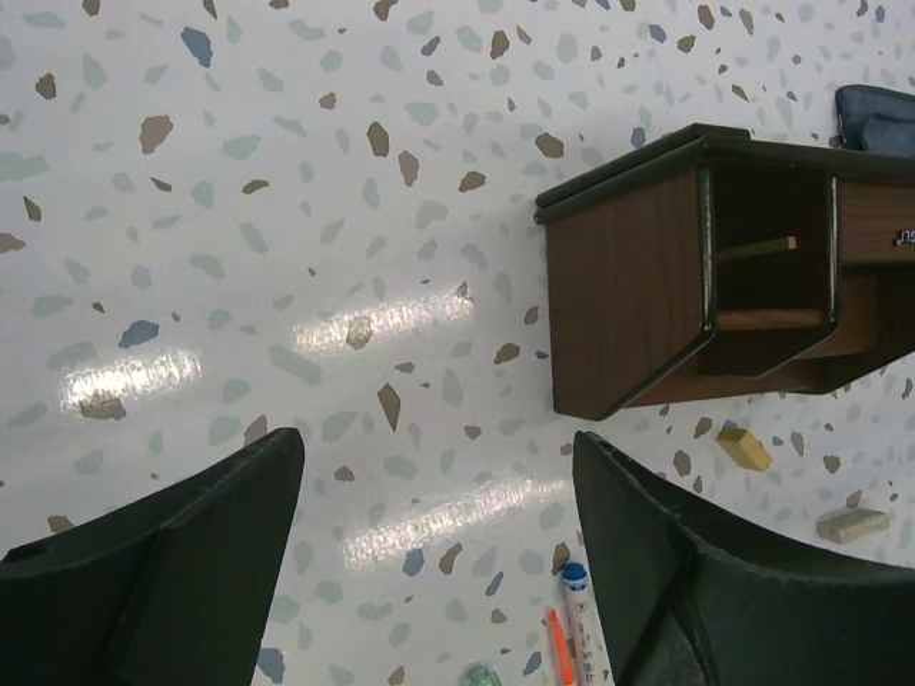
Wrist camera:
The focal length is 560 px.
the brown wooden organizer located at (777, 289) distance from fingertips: 8.7 inches
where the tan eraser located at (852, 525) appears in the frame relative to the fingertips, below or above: Below
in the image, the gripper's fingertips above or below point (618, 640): Above
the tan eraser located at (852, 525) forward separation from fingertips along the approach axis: 3.8 inches
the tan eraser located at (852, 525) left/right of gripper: Right
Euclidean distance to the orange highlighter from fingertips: 10.3 inches
